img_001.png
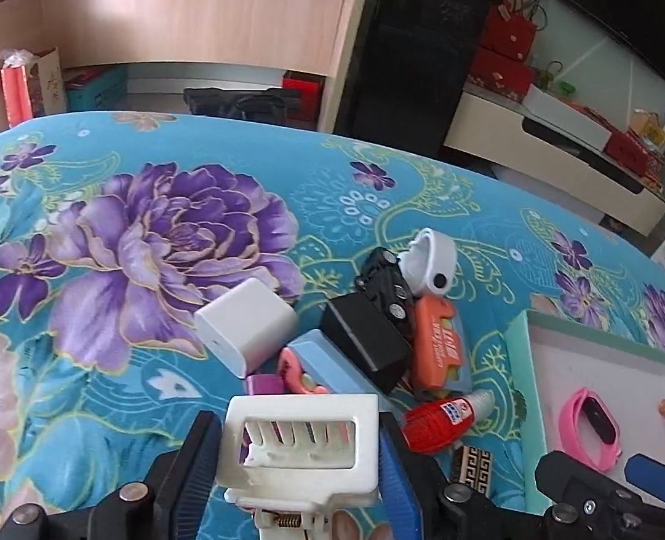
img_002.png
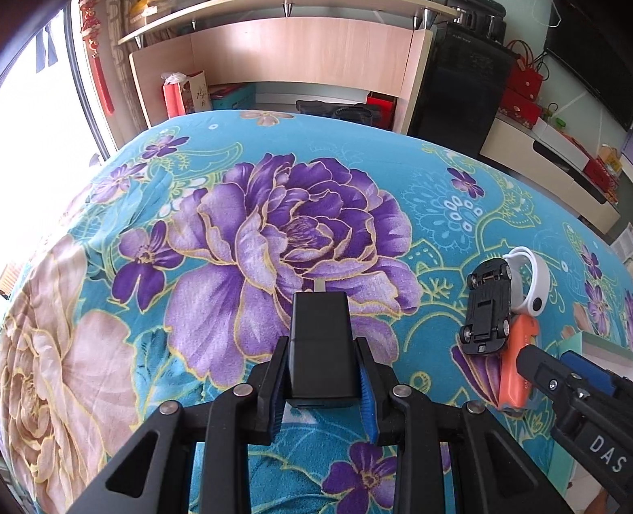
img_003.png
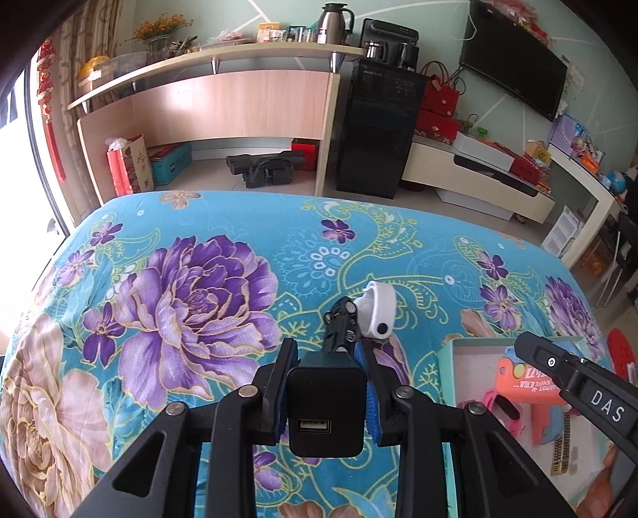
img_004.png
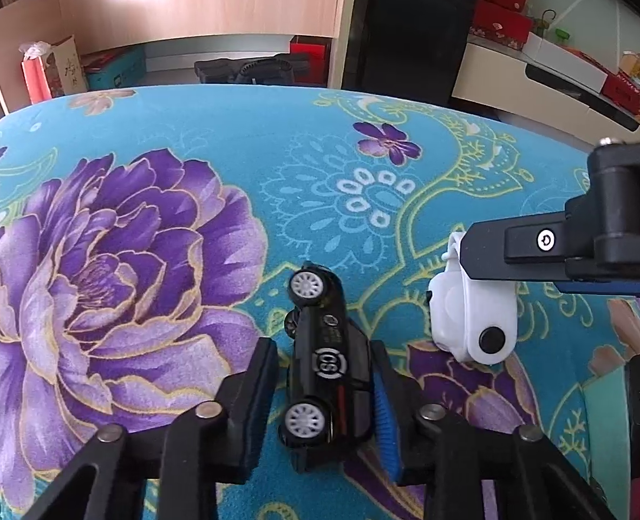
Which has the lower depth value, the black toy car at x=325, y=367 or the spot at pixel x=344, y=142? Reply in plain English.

Looks like the black toy car at x=325, y=367.

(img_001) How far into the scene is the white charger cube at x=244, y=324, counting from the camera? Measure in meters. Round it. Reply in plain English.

It's about 0.19 meters away.

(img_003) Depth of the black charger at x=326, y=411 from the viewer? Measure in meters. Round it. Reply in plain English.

The depth is 0.08 meters.

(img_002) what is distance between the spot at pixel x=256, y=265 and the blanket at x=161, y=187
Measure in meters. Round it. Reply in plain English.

They're about 0.15 meters apart.

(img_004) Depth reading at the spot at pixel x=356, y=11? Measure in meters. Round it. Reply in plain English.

I'd say 0.99 meters.

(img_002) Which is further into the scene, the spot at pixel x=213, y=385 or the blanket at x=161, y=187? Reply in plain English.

The blanket at x=161, y=187 is farther.

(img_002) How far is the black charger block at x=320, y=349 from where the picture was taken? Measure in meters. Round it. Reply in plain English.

The black charger block at x=320, y=349 sits about 0.10 meters away.

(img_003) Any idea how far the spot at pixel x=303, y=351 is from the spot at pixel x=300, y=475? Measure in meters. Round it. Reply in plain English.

Around 0.11 meters, point to point.

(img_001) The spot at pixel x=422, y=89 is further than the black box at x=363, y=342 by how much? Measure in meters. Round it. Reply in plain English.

0.95 meters.

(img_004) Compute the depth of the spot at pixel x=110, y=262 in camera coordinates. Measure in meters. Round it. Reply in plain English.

0.14 meters, roughly.

